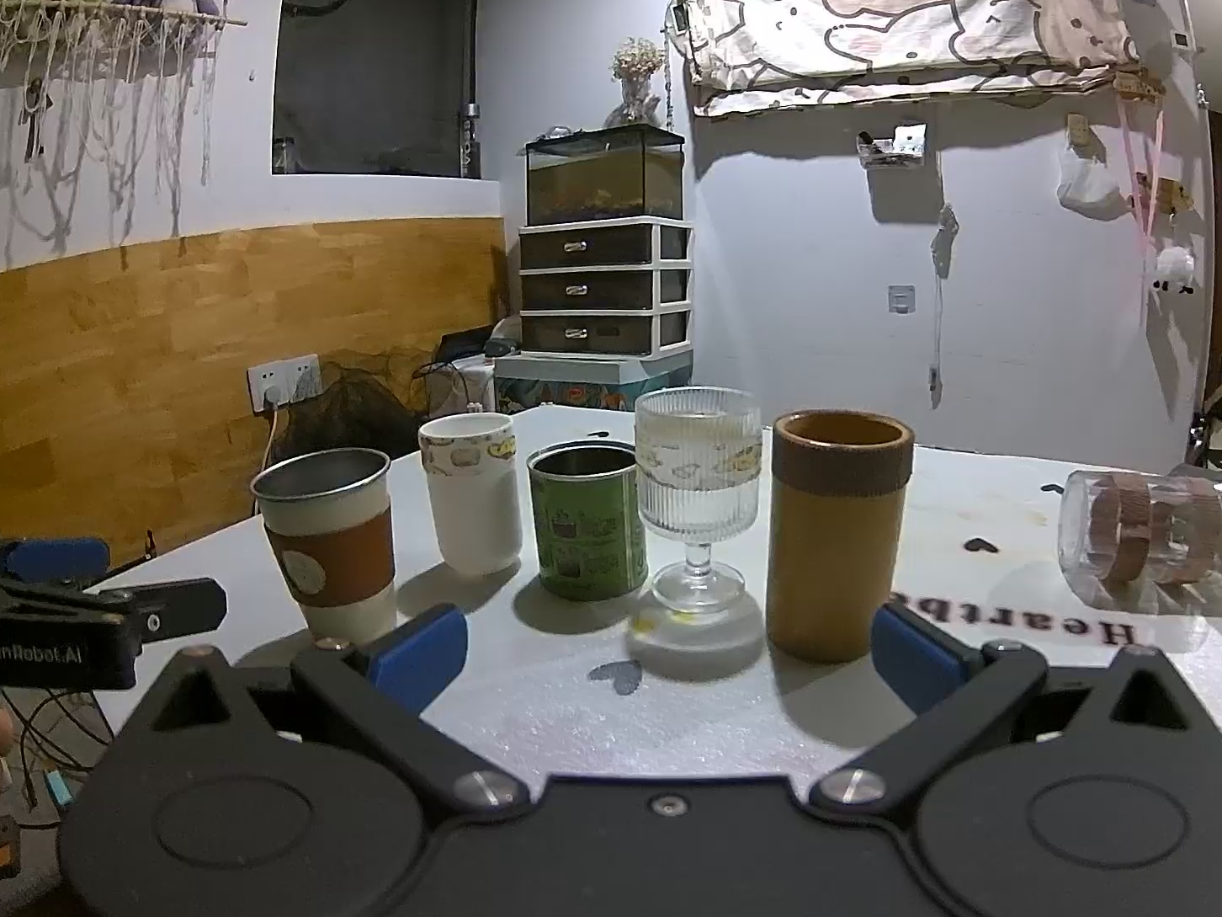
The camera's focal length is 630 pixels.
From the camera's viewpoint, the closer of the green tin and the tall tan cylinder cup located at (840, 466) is the tall tan cylinder cup.
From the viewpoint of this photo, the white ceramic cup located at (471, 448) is 0.377 m away.
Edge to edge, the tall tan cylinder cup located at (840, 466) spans 0.065 m.
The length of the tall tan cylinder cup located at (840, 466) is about 0.134 m.
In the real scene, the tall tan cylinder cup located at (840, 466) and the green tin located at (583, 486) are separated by 0.153 m, point to point.
